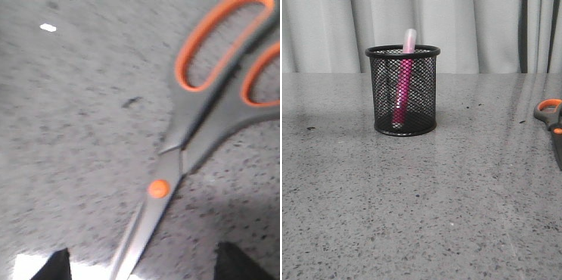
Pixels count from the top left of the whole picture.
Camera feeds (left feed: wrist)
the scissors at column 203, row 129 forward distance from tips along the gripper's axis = 9.3 cm
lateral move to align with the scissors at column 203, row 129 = Right 3.1 cm
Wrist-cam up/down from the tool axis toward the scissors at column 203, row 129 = Up
